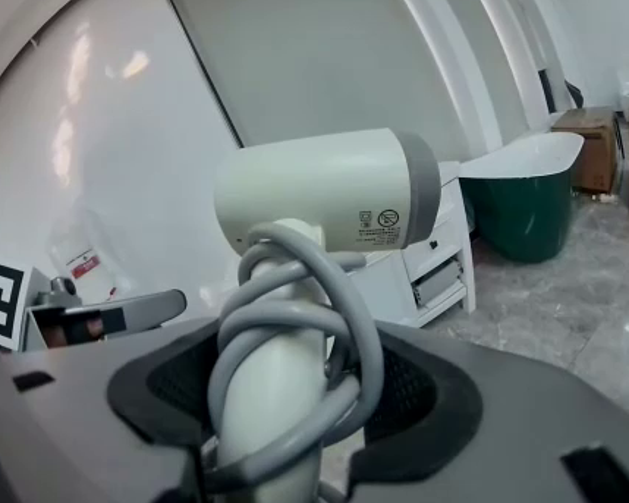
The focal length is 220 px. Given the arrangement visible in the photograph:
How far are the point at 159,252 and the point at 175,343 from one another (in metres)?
1.33

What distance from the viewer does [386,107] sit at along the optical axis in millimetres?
1225

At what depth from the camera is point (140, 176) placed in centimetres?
93.6

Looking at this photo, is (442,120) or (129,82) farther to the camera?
(442,120)

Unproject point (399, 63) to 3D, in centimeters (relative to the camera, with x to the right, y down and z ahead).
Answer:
(61.5, -123.6, 113.9)

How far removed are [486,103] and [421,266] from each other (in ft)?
4.68

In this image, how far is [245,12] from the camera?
0.83 m

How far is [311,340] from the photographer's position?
0.10m

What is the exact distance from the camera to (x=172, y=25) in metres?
0.67

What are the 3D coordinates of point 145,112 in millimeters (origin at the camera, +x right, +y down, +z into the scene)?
(-884, -706, 821)

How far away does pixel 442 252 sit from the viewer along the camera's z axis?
878 millimetres

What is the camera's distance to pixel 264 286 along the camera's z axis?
0.09m

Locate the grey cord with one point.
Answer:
(339, 317)

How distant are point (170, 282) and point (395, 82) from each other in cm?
192.1

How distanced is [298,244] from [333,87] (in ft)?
4.69

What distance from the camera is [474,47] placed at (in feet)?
3.59

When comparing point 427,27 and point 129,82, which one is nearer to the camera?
point 129,82

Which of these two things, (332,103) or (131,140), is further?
(332,103)
